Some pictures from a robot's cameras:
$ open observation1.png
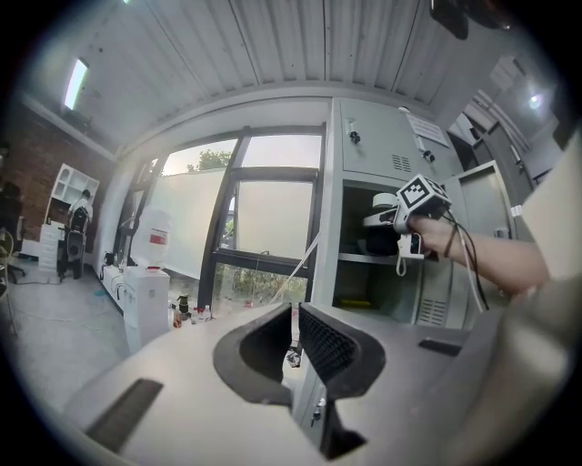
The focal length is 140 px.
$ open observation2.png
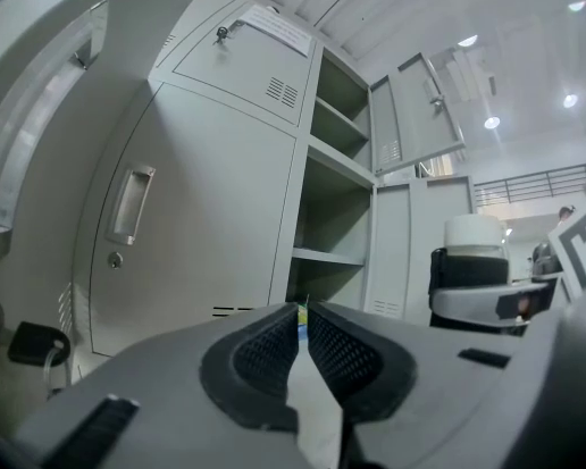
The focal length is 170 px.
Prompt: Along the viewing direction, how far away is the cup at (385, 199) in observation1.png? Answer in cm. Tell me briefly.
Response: Its depth is about 31.1cm.

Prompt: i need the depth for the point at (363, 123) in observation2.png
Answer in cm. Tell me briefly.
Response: 54.4cm from the camera.

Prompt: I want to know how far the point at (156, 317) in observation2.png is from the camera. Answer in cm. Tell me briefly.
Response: Somewhere near 18.5cm.

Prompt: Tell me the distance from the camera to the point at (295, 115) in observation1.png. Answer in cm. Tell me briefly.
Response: Estimated at 120.8cm.

